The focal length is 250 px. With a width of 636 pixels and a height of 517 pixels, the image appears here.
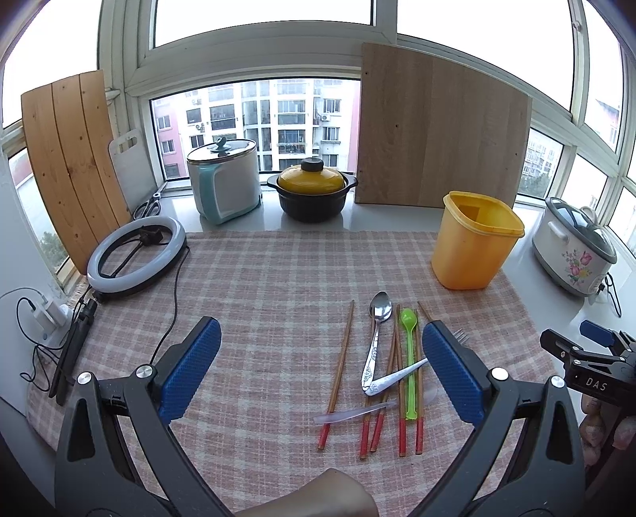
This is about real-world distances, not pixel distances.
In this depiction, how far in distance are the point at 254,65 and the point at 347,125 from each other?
1.006 feet

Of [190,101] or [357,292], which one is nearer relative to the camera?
[357,292]

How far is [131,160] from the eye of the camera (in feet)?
1.670

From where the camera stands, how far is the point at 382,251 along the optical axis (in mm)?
462

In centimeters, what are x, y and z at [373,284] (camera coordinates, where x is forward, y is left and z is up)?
(39.7, -8.9, -5.6)

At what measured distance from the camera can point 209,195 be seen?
0.443 m

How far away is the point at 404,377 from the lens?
260mm

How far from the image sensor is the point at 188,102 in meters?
0.534

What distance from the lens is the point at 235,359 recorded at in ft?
0.935

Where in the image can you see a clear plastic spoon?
[349,414]

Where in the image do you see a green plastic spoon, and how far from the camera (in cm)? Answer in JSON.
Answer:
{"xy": [409, 358], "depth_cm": 28.7}

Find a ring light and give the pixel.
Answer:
(135, 254)

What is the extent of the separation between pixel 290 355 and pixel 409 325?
0.172m

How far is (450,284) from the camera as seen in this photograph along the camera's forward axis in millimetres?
379

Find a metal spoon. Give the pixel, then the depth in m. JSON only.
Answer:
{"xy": [375, 341], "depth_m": 0.300}

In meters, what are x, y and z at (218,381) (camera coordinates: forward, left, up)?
(0.258, 0.126, -0.163)

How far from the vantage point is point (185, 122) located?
1.881 ft

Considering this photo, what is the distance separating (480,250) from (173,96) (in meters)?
0.829

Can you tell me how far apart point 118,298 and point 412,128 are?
0.731m

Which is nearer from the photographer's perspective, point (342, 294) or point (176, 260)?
point (342, 294)

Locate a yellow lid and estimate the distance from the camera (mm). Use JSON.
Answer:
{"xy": [312, 189], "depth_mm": 485}

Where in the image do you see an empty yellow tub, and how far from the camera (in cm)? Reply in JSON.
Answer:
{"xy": [474, 242], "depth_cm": 30.8}

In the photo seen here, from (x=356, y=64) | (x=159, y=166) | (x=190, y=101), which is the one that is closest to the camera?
(x=356, y=64)
